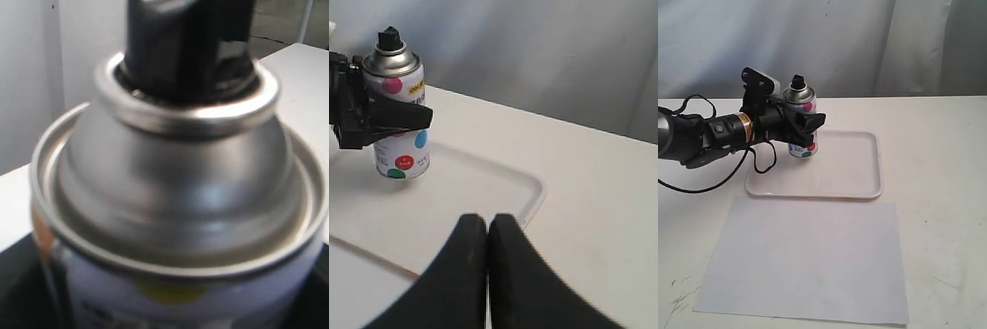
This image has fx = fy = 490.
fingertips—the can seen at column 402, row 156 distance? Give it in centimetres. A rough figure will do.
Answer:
Roughly 39 centimeters
